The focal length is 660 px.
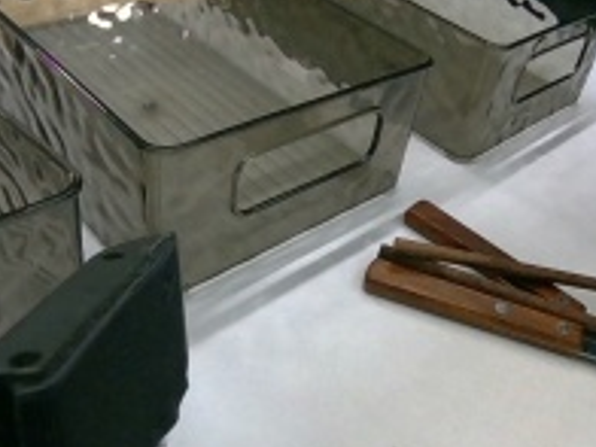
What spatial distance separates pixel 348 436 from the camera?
239 millimetres

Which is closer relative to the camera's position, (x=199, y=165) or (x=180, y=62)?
(x=199, y=165)

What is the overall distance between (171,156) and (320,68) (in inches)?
6.50

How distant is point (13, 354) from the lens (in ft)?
0.23

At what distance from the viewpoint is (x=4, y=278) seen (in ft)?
0.69

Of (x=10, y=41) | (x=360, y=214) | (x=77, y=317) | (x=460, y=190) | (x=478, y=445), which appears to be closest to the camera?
(x=77, y=317)

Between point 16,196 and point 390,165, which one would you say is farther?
point 390,165

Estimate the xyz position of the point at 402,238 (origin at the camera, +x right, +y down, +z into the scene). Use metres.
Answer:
(0.053, 0.008, 0.326)

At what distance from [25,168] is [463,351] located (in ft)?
0.60

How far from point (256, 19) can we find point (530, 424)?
0.919 feet

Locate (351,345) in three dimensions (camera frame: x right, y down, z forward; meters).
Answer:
(0.023, 0.050, 0.272)

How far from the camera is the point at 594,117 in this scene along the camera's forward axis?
448 mm

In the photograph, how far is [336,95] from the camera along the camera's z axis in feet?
0.89

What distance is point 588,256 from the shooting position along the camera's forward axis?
0.33m

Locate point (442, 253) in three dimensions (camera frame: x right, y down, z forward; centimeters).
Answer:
(6.6, 1.4, 29.6)

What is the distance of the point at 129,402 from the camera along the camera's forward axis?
82mm

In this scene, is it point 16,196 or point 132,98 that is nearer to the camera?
point 16,196

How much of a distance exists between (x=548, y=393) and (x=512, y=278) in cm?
6.1

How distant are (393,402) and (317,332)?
1.72 inches

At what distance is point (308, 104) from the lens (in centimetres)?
26.4

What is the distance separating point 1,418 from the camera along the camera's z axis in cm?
6.7

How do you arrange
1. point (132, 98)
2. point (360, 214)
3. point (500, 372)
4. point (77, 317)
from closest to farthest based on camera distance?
point (77, 317) → point (500, 372) → point (360, 214) → point (132, 98)

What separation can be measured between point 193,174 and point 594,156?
0.28m
